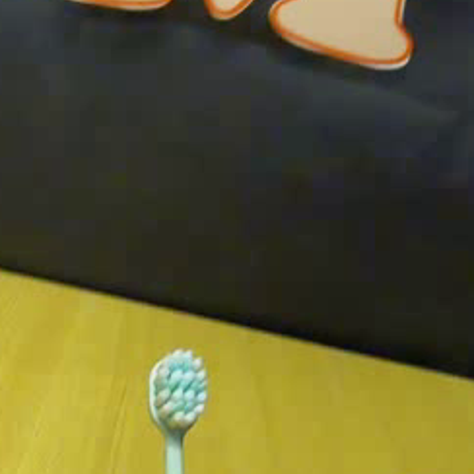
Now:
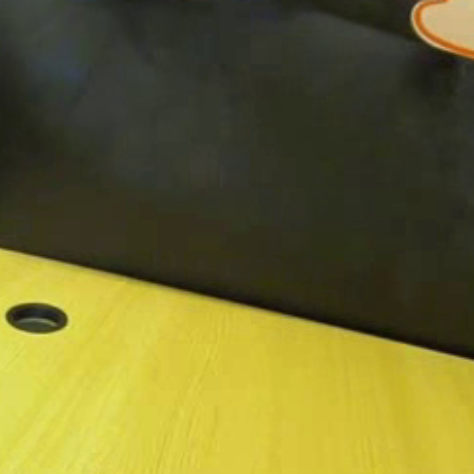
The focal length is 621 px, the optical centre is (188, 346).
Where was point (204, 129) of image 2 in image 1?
out of view
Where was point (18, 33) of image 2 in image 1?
out of view
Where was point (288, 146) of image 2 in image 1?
out of view
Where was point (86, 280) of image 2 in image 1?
out of view
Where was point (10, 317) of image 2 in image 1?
out of view
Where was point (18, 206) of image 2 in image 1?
out of view
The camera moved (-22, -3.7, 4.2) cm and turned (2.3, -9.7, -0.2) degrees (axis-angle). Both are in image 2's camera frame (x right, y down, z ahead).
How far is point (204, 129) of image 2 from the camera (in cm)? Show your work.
Match in image 1: out of view, so can't triangulate
Depth by eye ≈ 51.6 cm
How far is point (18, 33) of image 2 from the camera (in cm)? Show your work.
Match in image 1: out of view, so can't triangulate
Depth by eye ≈ 48.0 cm
